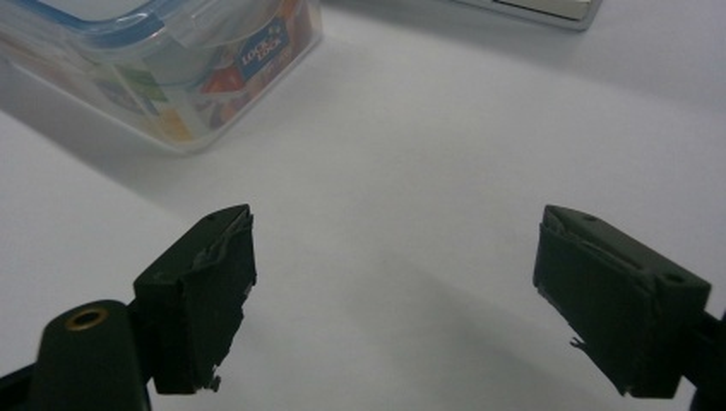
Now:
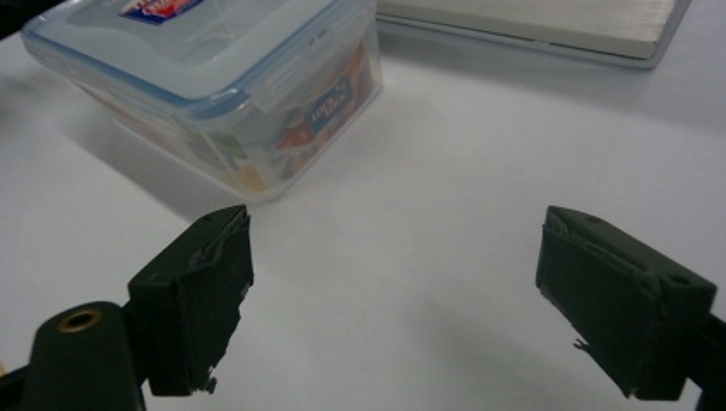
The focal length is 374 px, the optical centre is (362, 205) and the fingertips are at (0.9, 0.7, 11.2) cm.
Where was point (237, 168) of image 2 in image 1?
[157, 113]
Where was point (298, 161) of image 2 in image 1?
[228, 109]
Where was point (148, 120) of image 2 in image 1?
[38, 48]
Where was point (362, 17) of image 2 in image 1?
out of view
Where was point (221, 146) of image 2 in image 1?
[135, 85]
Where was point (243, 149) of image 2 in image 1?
[163, 91]
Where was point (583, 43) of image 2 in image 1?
[521, 1]
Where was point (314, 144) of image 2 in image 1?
[246, 91]
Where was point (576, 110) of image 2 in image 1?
[512, 67]
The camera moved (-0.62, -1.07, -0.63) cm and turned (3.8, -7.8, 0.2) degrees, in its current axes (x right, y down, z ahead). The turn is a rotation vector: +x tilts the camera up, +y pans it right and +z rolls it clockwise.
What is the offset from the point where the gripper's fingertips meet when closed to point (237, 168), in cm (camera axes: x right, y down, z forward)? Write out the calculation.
In image 1: (157, 113)
Lens distortion: small
Corrected for the turn = (157, 113) rotated by (-3.8, 7.8, -0.2) degrees = (221, 144)
Shift in y = 144 − 168 = -24 px
Pixels from centre = 144 − 205 = -61 px
Depth = (focal length × move down − pixels from centre × move ahead) / shift = (374 × (-1.07) − (-61) × (-0.63)) / (-24) = (-400.18 − 38.43) / (-24) = -438.61 / (-24) = 18.3 cm
Right of the camera = (x − centre x) × depth / focal length = (237 − 362) × 18.3 / 374 = -6.1 cm
Down from the camera = (y − centre y) × depth / focal length = (168 − 205) × 18.3 / 374 = -1.8 cm
Offset = (right, down, depth) − fingertips = (-6.1, -1.8, 18.3) − (0.9, 0.7, 11.2) = (-7.0, -2.5, 7.1) cm
Would closing now pinch that exact spot? no
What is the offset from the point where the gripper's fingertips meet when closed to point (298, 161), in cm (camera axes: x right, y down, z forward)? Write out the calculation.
In image 1: (228, 109)
Lens distortion: small
Corrected for the turn = (228, 109) rotated by (-3.8, 7.8, -0.2) degrees = (284, 139)
Shift in y = 139 − 161 = -22 px
Pixels from centre = 139 − 205 = -66 px
Depth = (focal length × move down − pixels from centre × move ahead) / shift = (374 × (-1.07) − (-66) × (-0.63)) / (-22) = (-400.18 − 41.58) / (-22) = -441.76 / (-22) = 20.1 cm
Right of the camera = (x − centre x) × depth / focal length = (298 − 362) × 20.1 / 374 = -3.4 cm
Down from the camera = (y − centre y) × depth / focal length = (161 − 205) × 20.1 / 374 = -2.4 cm
Offset = (right, down, depth) − fingertips = (-3.4, -2.4, 20.1) − (0.9, 0.7, 11.2) = (-4.3, -3.1, 8.9) cm
Would closing now pinch that exact spot? no
